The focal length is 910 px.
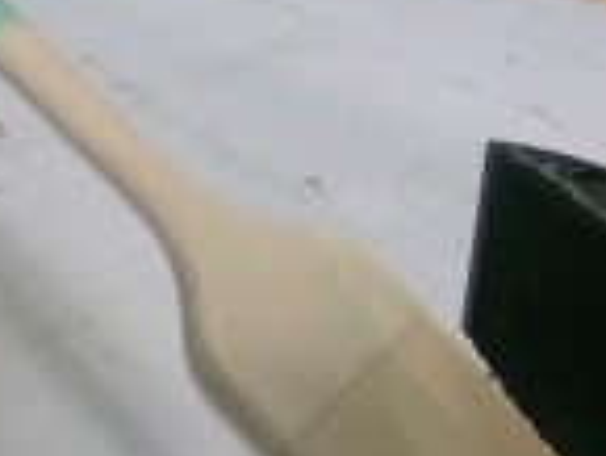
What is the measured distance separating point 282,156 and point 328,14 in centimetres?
16.2

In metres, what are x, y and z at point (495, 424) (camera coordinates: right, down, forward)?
(0.033, 0.035, 0.176)

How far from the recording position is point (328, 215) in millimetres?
367

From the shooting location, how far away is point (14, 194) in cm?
36.8

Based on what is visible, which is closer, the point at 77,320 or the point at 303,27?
the point at 77,320

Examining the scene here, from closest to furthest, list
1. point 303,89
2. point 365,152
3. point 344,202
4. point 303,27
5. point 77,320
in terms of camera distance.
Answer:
1. point 77,320
2. point 344,202
3. point 365,152
4. point 303,89
5. point 303,27

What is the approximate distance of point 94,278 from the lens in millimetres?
325

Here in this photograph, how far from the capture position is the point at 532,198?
10.2cm

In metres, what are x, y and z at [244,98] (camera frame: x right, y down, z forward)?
(-0.029, -0.063, 0.446)

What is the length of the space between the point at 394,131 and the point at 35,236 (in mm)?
169

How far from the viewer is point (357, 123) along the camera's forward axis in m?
0.429

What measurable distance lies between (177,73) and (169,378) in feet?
0.725

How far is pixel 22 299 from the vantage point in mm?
314

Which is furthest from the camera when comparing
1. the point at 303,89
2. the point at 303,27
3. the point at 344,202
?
the point at 303,27

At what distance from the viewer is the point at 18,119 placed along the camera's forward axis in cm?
42.0

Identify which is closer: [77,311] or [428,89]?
[77,311]

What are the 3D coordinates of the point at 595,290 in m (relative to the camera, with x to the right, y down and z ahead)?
(0.026, 0.006, 0.093)

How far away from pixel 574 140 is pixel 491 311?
0.321 metres

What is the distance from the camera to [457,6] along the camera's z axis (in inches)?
21.50

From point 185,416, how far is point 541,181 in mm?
195

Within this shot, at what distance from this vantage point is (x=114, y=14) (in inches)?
20.80

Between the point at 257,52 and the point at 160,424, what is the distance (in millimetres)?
265
